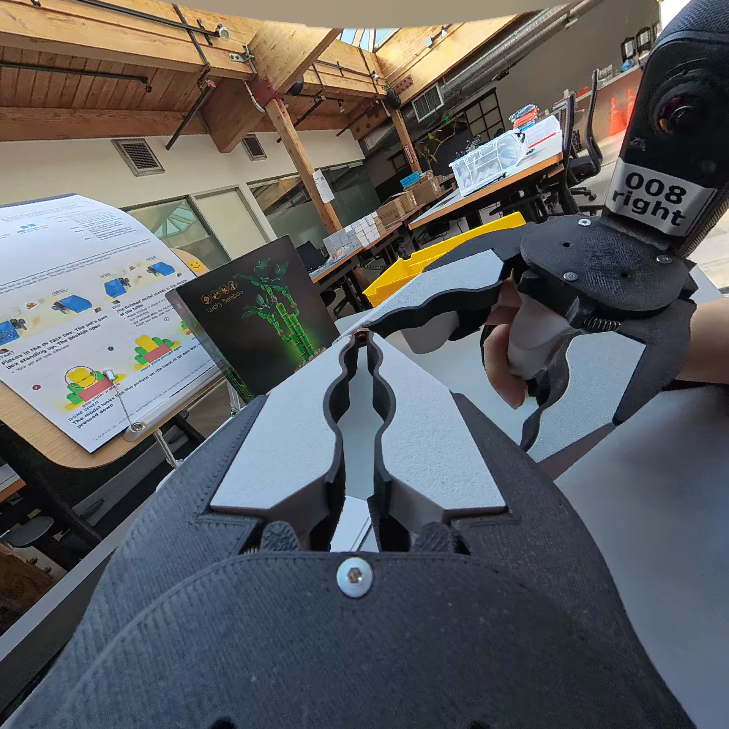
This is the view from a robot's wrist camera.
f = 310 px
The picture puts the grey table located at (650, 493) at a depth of 0.199 m.
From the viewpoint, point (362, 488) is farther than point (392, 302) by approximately 0.159 m.
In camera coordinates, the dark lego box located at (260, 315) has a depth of 0.453 m.
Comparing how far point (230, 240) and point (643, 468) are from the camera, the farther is point (230, 240).
